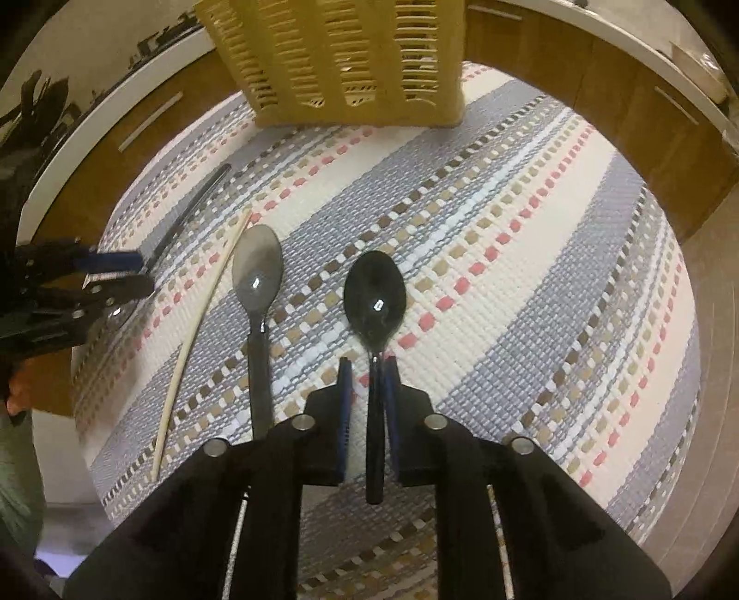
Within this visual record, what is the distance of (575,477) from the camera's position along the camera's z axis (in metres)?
0.10

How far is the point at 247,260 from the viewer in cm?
15.1

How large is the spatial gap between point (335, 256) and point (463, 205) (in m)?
0.08

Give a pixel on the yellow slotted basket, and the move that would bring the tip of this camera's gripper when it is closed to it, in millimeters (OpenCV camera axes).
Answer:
(342, 60), offset (-19, -197, 11)

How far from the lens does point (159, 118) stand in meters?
0.31

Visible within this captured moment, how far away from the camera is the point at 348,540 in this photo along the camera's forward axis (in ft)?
0.34

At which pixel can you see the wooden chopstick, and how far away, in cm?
(198, 319), 15.6 cm

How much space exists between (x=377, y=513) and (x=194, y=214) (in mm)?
239

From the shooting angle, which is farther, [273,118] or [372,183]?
[273,118]

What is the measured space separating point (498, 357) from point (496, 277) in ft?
0.14

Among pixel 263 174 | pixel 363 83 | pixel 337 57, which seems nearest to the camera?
pixel 337 57

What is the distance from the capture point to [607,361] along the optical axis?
4.38 inches

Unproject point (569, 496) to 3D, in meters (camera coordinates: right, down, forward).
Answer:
(0.049, 0.048, 0.044)

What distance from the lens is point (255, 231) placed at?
162 millimetres

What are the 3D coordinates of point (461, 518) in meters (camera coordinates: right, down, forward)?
(0.020, 0.047, 0.046)

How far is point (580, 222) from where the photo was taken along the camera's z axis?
14.0cm

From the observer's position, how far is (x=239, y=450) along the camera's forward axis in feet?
0.22

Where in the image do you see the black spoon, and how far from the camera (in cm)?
(375, 296), 13.1 cm

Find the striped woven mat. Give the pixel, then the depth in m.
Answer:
(531, 259), 0.137 m

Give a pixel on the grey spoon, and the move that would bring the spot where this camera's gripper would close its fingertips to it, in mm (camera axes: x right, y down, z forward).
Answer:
[257,273], offset (-61, -51, 17)

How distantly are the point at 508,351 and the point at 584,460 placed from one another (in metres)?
0.08

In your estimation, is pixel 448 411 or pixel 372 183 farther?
pixel 372 183
